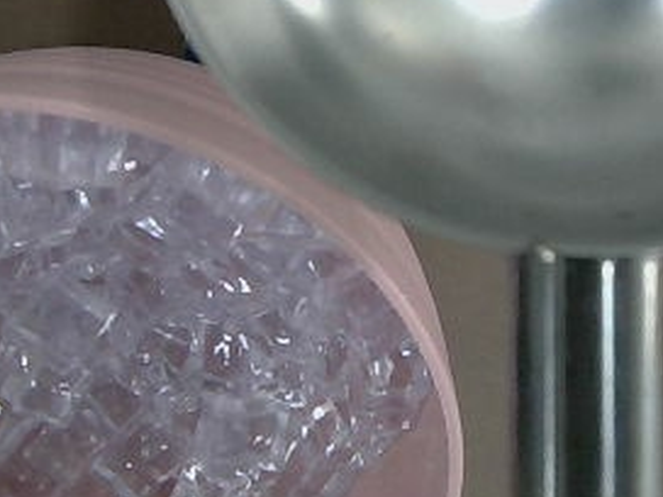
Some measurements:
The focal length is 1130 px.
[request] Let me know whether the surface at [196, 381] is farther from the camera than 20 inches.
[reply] No.
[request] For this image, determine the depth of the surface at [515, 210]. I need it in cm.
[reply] Maybe 11.8 centimetres.
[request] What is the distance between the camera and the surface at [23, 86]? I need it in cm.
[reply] 25.5 centimetres, roughly.
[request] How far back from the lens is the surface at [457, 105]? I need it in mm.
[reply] Maybe 127 millimetres.
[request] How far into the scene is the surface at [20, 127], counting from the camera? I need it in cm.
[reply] About 27.4 centimetres from the camera.
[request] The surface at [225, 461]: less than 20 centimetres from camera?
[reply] No.
